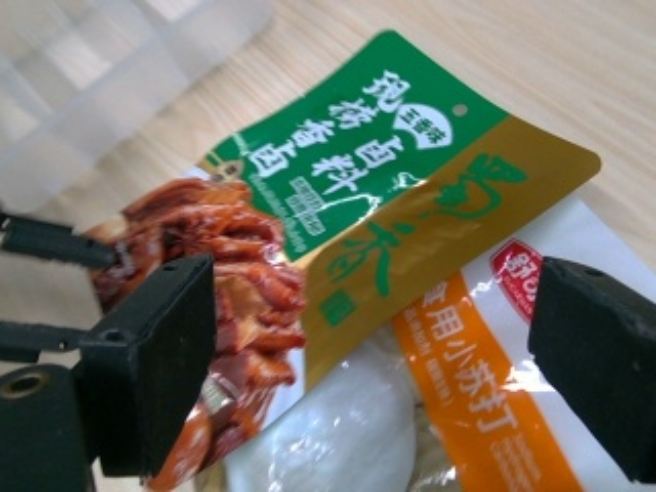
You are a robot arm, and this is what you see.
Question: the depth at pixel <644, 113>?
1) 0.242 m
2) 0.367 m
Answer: 1

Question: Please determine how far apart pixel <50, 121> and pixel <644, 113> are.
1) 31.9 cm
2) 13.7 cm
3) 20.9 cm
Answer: 1

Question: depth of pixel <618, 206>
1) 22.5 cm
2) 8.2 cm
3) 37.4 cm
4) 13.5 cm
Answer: 1

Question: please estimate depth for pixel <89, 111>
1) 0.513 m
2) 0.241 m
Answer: 2

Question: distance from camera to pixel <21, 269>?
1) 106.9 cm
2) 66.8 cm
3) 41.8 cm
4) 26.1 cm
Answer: 4

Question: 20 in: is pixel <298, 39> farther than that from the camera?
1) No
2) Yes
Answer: 1

